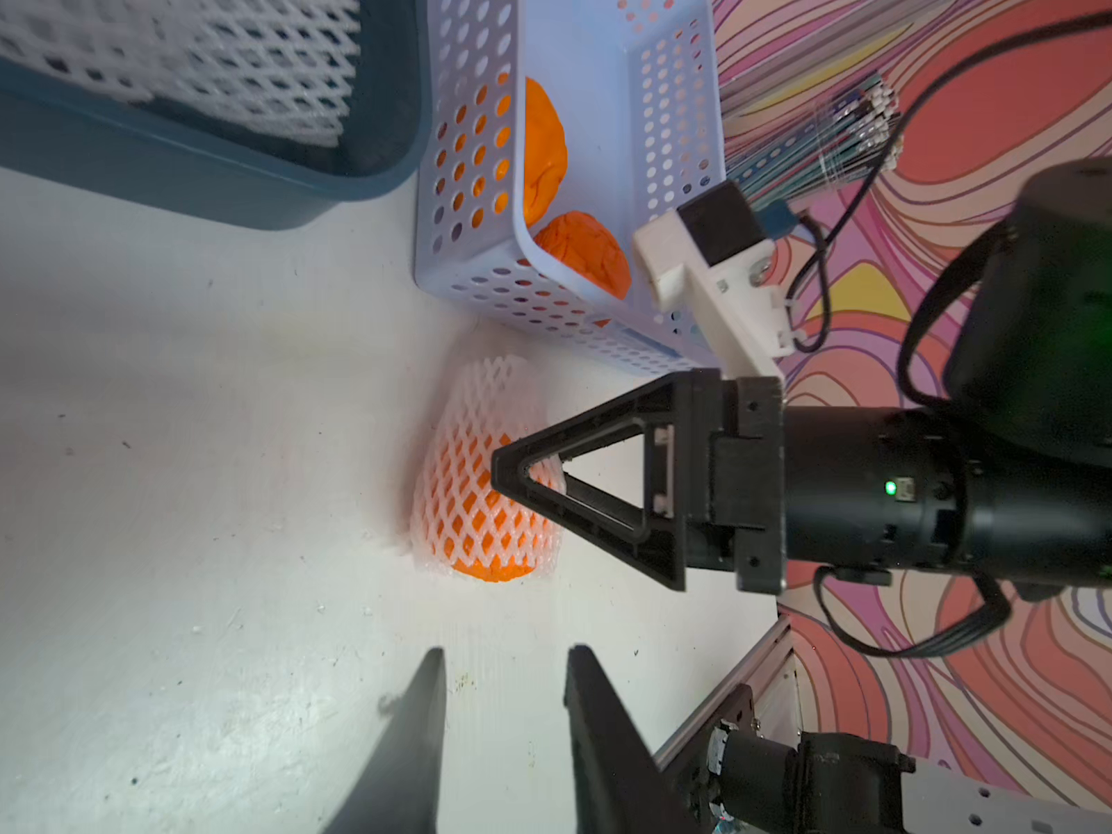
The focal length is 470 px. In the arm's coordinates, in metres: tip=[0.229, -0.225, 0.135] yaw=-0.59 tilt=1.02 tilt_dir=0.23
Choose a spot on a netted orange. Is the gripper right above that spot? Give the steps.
Netted orange: at (488, 498)
Spot straight below the gripper: (270, 601)
Error right in the image ≈ 0.065 m
Error up in the image ≈ 0.035 m
Image right, in the arm's axes = (cos(yaw), sin(yaw)) = (cos(-0.59), sin(-0.59)) = (0.831, -0.556)
Image up, in the arm's axes = (-sin(yaw), cos(yaw)) = (0.556, 0.831)
Move = error right × image right + error up × image up = 0.065 × (0.831, -0.556) + 0.035 × (0.556, 0.831) = (0.073, -0.007) m
Goal = tip + move = (0.229, -0.225) + (0.073, -0.007) = (0.302, -0.232) m
Distance to move = √(0.073² + (-0.007)²) = 0.073 m
Lined up (within 0.02 m)? 0.073 ≥ 0.02, so no
